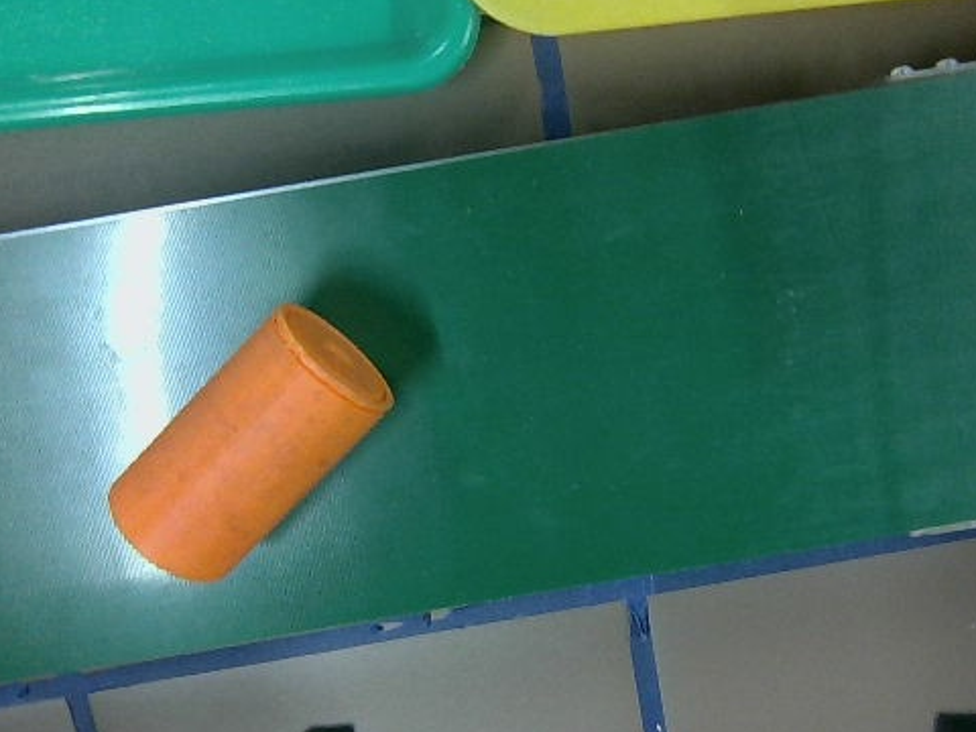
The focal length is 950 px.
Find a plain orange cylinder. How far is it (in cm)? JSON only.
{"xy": [301, 395], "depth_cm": 27.9}
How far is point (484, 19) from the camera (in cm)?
35.2
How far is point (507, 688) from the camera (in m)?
0.408
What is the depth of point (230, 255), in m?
0.303
